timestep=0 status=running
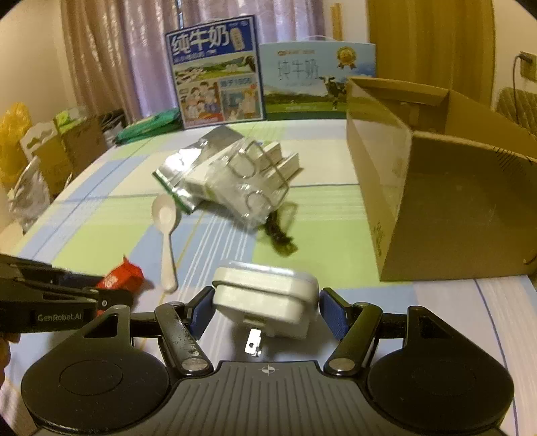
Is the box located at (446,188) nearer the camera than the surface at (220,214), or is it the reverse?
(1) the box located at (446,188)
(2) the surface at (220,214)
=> 1
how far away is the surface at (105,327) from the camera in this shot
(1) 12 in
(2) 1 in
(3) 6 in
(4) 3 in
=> 4
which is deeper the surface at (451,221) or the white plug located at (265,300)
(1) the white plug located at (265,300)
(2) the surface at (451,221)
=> 2
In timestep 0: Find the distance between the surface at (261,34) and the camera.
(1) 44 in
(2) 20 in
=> 1
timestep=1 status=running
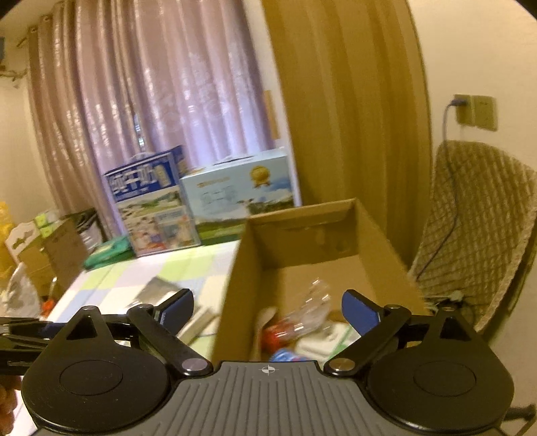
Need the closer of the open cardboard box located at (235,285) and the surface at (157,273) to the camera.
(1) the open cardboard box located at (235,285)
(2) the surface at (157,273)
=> 1
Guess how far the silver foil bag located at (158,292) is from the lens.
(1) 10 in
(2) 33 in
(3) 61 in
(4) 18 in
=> 4
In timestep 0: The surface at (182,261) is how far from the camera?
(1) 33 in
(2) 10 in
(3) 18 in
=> 2
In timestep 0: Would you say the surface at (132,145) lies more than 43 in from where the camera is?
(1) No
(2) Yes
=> 1
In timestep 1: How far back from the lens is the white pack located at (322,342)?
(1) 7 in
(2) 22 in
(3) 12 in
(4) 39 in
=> 3
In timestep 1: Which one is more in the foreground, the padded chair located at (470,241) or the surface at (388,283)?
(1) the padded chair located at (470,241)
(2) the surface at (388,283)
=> 2
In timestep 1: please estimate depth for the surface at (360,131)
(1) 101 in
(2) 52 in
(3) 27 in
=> 3
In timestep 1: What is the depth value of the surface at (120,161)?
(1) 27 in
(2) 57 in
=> 2
